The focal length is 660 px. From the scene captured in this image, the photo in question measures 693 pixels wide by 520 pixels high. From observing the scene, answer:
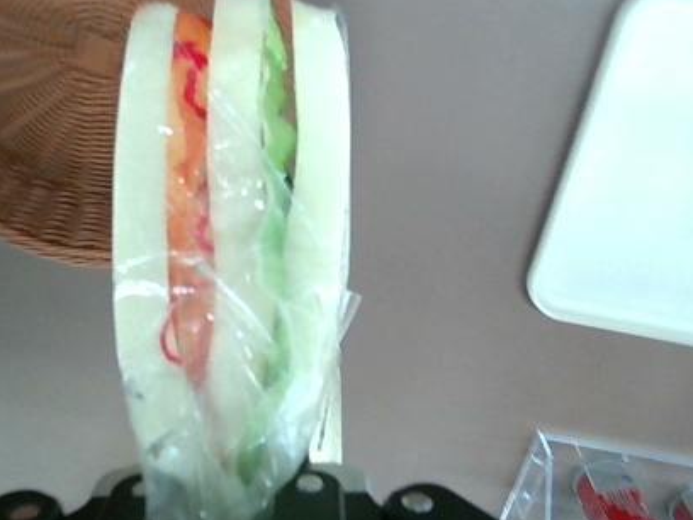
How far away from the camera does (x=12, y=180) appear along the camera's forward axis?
482 millimetres

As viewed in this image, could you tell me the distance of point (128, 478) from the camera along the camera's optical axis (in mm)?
123

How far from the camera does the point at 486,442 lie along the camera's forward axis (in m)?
0.61

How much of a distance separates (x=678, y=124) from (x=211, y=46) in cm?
44.6

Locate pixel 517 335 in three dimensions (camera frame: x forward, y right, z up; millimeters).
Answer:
(562, 143, -62)

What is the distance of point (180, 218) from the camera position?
124mm

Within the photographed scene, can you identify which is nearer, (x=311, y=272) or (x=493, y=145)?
(x=311, y=272)

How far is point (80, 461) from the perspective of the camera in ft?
2.05

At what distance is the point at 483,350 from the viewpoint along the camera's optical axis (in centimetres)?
56.9

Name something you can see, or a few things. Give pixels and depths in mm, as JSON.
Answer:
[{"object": "tray", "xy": [663, 204], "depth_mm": 507}, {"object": "basket", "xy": [34, 51], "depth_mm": 450}, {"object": "sandwich", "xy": [230, 238], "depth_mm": 123}]

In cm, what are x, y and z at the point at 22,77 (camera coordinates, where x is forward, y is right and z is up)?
(45.8, -23.3, 13.1)

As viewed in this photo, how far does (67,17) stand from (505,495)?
0.55m

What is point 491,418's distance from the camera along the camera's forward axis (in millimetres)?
599

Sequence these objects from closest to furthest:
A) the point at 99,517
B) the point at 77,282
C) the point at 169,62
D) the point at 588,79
the point at 99,517, the point at 169,62, the point at 588,79, the point at 77,282

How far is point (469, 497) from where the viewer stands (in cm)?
64.0

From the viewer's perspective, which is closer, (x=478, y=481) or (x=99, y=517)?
(x=99, y=517)

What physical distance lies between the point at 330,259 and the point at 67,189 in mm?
428
